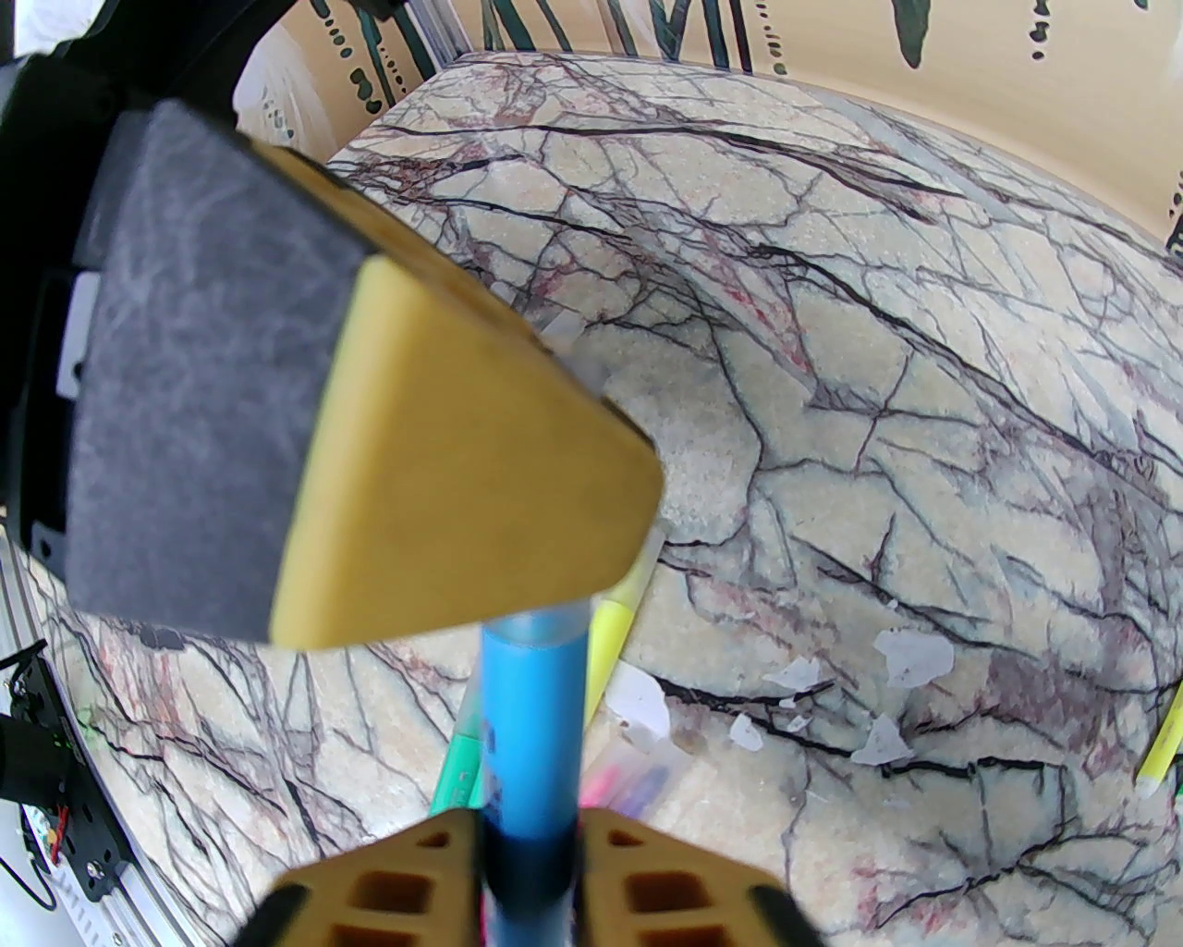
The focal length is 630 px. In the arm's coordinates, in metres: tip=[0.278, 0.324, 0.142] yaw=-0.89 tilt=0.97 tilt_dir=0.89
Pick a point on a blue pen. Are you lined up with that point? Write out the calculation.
Blue pen: at (536, 713)
Where the gripper would land if lowered straight down: (546, 787)
Gap right in the picture ≈ 0.005 m
Gap up in the picture ≈ 0.010 m
Picture right, in the arm's axes = (cos(yaw), sin(yaw)) = (cos(-0.89), sin(-0.89)) = (0.629, -0.777)
Picture up, in the arm's axes = (-sin(yaw), cos(yaw)) = (0.777, 0.629)
Move = gap right · picture right + gap up · picture up = 0.005 · (0.629, -0.777) + 0.010 · (0.777, 0.629) = (0.011, 0.002) m
Target = tip + move = (0.278, 0.324) + (0.011, 0.002) = (0.289, 0.326) m
Length of the move = √(0.011² + 0.002²) = 0.011 m
Lined up (within 0.02 m)? 0.011 < 0.02, so yes
